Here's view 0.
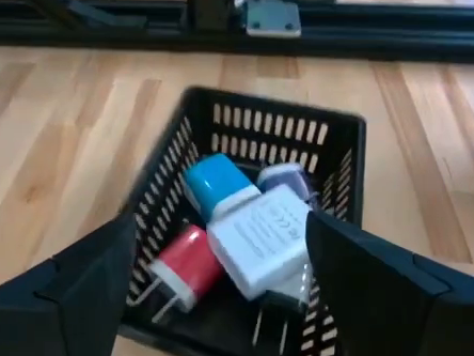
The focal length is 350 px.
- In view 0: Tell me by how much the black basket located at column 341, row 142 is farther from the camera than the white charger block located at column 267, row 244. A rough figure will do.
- About 5 cm
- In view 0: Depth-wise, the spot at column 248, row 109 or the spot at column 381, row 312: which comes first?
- The spot at column 381, row 312
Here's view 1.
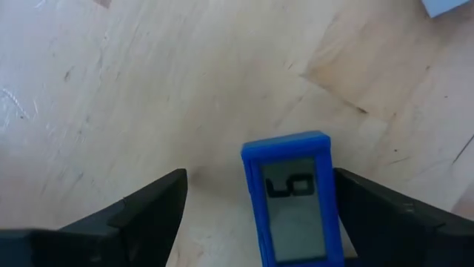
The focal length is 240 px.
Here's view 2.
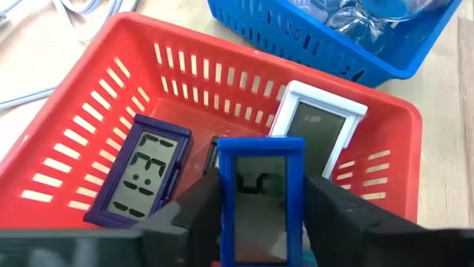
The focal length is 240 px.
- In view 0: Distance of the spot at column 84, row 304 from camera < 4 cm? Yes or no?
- No
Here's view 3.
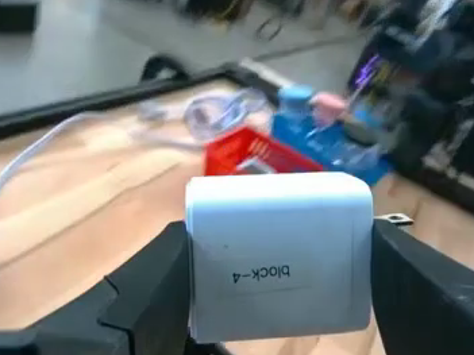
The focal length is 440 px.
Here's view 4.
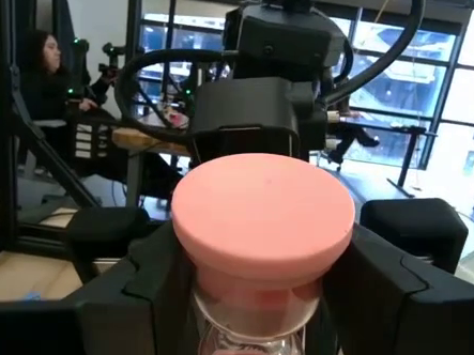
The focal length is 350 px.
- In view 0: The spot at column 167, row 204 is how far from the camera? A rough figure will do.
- About 20 cm
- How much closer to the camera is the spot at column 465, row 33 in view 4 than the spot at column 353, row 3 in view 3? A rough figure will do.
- 64 cm
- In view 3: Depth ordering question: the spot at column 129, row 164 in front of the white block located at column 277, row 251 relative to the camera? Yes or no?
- No
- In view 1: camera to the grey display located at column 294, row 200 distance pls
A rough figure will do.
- About 9 cm
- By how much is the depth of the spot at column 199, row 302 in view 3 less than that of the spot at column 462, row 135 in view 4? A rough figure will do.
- 416 cm
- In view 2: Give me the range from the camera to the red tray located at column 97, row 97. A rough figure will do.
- About 12 cm
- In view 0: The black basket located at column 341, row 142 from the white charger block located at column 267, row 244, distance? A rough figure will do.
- About 9 cm
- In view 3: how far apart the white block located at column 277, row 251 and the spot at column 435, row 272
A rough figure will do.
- About 3 cm
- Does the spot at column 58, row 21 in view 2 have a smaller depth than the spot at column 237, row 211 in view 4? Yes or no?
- No
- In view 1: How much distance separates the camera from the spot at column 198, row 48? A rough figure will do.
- About 10 cm
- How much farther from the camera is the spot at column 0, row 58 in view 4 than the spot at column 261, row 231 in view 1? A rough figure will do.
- 38 cm
